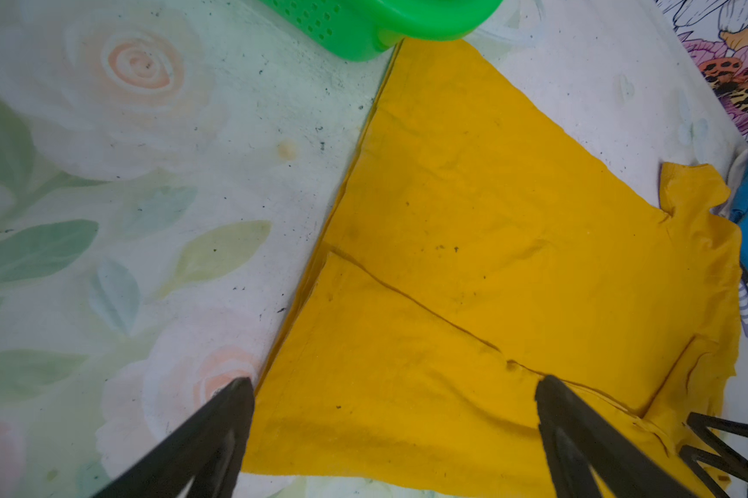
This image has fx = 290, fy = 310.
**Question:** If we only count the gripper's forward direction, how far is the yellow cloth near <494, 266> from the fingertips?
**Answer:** ~15.5 centimeters

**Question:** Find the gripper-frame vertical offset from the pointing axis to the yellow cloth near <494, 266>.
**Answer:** 5.6 centimeters down

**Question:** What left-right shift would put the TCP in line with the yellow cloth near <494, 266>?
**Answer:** 9.0 centimeters to the right

